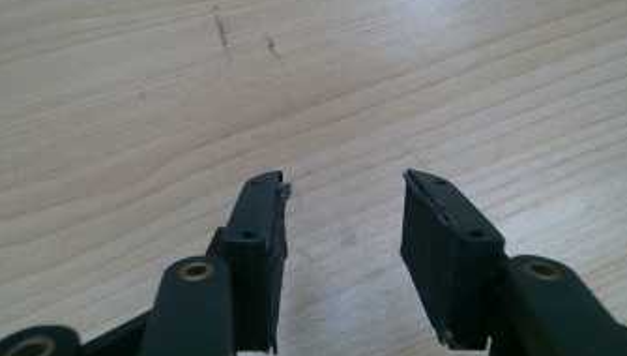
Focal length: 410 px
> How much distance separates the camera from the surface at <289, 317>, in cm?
13.3
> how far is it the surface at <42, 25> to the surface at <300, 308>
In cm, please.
20.0
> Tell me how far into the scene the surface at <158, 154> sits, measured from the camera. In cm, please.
16.7
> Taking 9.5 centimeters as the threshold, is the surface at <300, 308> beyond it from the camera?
yes
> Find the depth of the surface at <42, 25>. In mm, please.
210
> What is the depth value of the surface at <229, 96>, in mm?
179
